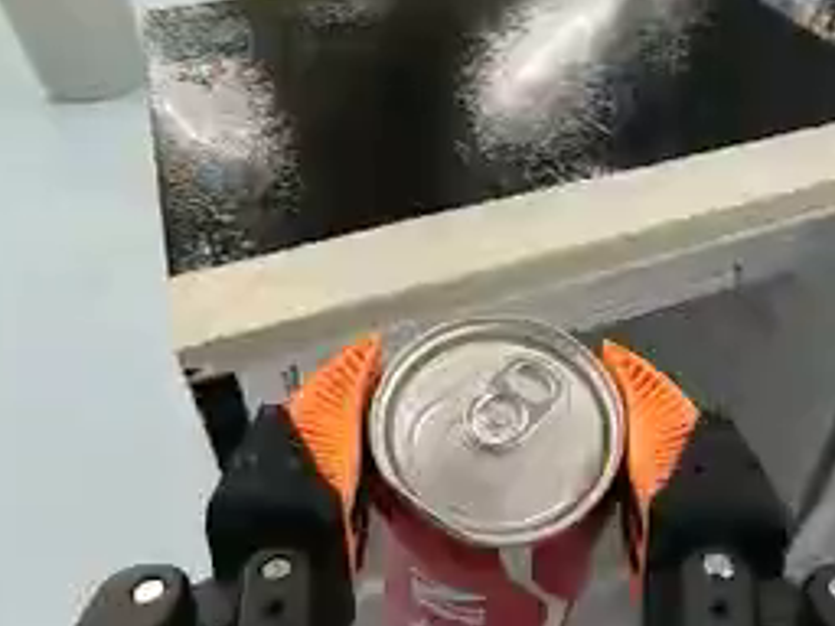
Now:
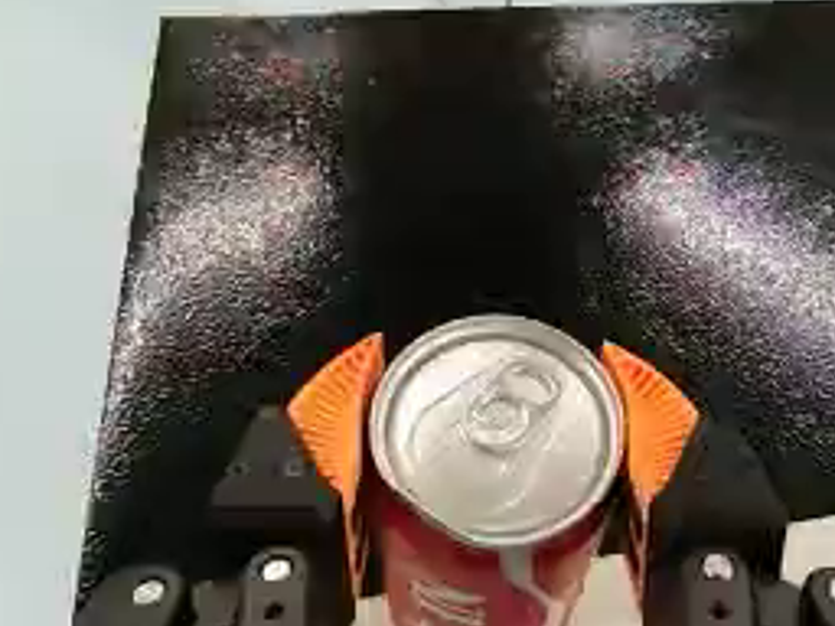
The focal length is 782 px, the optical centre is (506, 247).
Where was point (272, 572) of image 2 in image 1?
on the gripper
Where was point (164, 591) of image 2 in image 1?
on the gripper
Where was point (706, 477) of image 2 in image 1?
on the gripper
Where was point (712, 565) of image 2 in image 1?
on the gripper
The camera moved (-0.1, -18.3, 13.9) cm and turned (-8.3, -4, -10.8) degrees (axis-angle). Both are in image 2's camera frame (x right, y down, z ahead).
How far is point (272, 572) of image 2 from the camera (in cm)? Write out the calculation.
Same point in image 1: it moves with the camera, so can't triangulate
Depth: about 12.3 cm
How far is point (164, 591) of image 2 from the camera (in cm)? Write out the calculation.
Same point in image 1: it moves with the camera, so can't triangulate
Depth: about 12.2 cm
